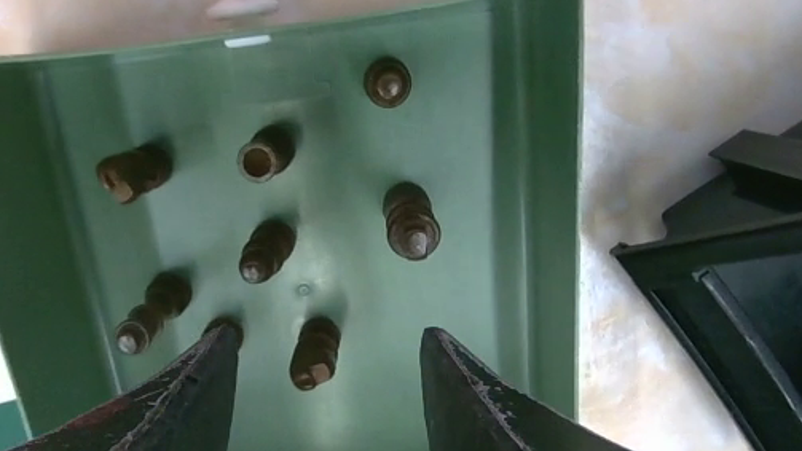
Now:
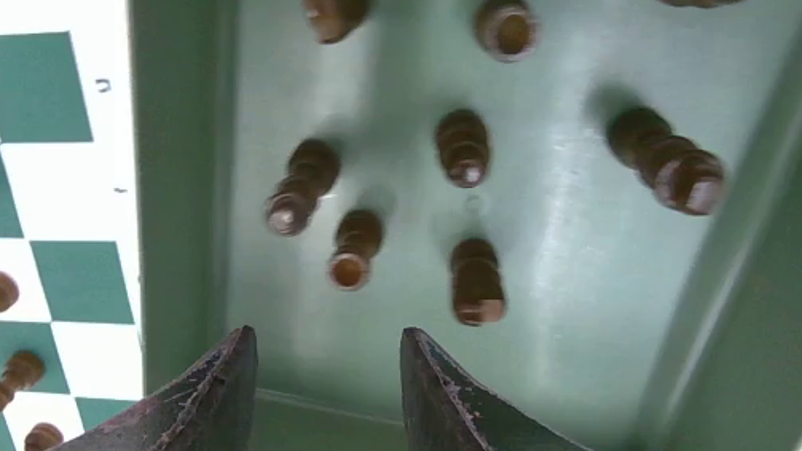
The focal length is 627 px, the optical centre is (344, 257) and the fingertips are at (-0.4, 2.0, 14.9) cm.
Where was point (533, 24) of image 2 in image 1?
[280, 148]
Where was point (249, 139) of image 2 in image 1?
[115, 286]
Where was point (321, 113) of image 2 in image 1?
[163, 254]
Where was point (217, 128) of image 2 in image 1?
[86, 284]
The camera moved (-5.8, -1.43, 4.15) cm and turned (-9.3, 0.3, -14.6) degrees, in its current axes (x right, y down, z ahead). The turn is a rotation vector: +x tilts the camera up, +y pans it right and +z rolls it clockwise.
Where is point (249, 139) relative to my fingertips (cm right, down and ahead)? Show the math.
Match in image 1: (115, 286)
Lens distortion: small
Corrected for the turn = (115, 286) rotated by (9.3, -0.3, 14.6) degrees = (121, 125)
Disparity in x = 121 - 249 = -128 px
Pixels from centre = 121 - 344 = -223 px
Depth = (focal length * move right - pixels from centre * move ahead) / disparity = (627 * (-5.8) - (-223) * 4.15) / (-128) = (-3636.6 - (-925.45)) / (-128) = -2711.15 / (-128) = 21.2 cm
Right of the camera = (x - centre x) * depth / focal length = (249 - 344) * 21.2 / 627 = -3.2 cm
Down from the camera = (y - centre y) * depth / focal length = (139 - 257) * 21.2 / 627 = -4.0 cm
From the fingertips = (right, down, depth) - fingertips = (-3.2, -4.0, 21.2) - (-0.4, 2.0, 14.9) = (-2.8, -6.0, 6.3) cm
Between the fingers? no
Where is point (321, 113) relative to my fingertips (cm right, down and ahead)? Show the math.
Match in image 1: (163, 254)
Lens distortion: small
Corrected for the turn = (163, 254) rotated by (9.3, -0.3, 14.6) degrees = (176, 105)
Disparity in x = 176 - 321 = -145 px
Pixels from centre = 176 - 344 = -168 px
Depth = (focal length * move right - pixels from centre * move ahead) / disparity = (627 * (-5.8) - (-168) * 4.15) / (-145) = (-3636.6 - (-697.2)) / (-145) = -2939.4 / (-145) = 20.3 cm
Right of the camera = (x - centre x) * depth / focal length = (321 - 344) * 20.3 / 627 = -0.7 cm
Down from the camera = (y - centre y) * depth / focal length = (113 - 257) * 20.3 / 627 = -4.7 cm
From the fingertips = (right, down, depth) - fingertips = (-0.7, -4.7, 20.3) - (-0.4, 2.0, 14.9) = (-0.3, -6.7, 5.4) cm
Between the fingers? no
